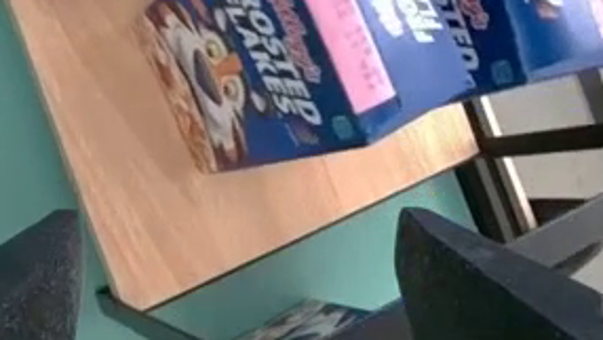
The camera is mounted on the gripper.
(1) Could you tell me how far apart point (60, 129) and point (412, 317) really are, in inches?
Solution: I get 8.1 in.
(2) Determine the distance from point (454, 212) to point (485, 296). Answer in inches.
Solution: About 12.7 in, straight-line.
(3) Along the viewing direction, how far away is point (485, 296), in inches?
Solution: I'd estimate 3.4 in.
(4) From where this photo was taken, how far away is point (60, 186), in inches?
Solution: Roughly 12.3 in.
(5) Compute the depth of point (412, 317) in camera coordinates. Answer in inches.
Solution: It's roughly 4.2 in from the lens.
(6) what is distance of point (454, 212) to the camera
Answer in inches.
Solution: Depth: 15.9 in.
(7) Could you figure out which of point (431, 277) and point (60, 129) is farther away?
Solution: Looks like point (60, 129).
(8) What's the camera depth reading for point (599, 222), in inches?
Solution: Roughly 8.1 in from the viewpoint.
